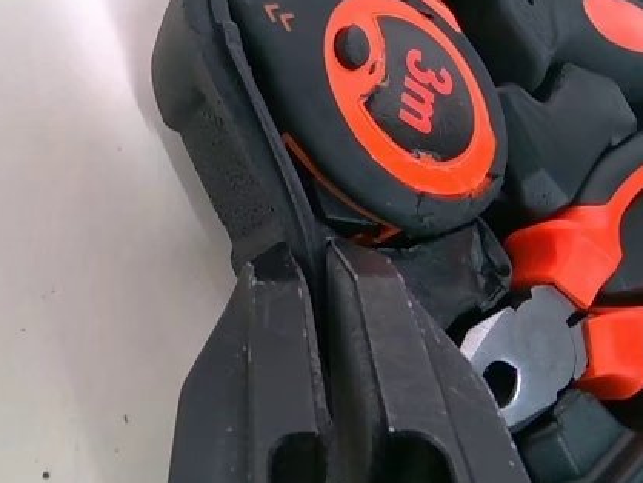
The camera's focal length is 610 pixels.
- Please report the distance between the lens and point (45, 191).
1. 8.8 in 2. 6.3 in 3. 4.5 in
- 3
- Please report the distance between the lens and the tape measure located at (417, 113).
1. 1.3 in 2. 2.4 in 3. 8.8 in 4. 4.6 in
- 4
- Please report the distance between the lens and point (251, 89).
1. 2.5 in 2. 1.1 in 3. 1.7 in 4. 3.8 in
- 4
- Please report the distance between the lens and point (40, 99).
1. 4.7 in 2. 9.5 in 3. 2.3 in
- 1
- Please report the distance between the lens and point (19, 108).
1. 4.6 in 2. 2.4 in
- 1
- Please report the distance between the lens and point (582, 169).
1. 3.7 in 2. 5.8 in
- 2
